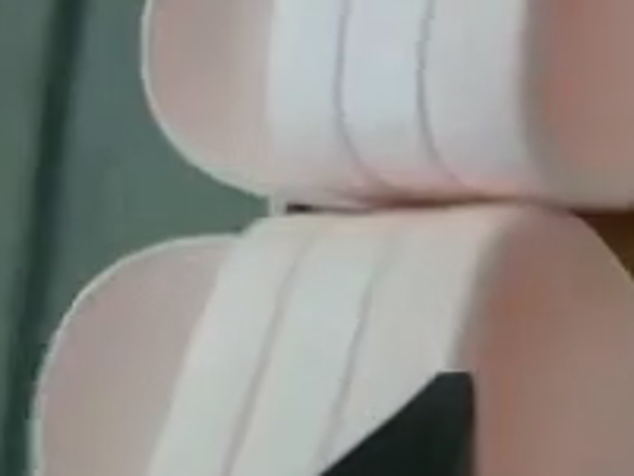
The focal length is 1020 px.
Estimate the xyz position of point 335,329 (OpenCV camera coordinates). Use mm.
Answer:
(4, 15, 175)

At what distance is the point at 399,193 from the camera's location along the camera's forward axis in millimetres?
195

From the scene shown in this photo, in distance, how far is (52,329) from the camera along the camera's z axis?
176.0cm

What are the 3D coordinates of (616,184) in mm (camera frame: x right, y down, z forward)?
(52, -9, 171)

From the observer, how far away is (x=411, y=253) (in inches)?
6.77

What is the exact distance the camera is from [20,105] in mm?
1792

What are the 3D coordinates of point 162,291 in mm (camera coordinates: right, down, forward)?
(-31, 11, 218)

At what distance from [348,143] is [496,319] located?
0.171ft

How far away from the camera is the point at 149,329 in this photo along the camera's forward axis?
0.218 m

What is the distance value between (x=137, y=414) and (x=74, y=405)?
0.016m

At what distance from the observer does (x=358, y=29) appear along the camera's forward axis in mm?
188

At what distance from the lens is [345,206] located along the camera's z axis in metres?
0.208

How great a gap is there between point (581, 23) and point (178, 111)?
0.104 meters

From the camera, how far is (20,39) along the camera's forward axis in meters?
1.790

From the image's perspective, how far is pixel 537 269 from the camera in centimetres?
16.0
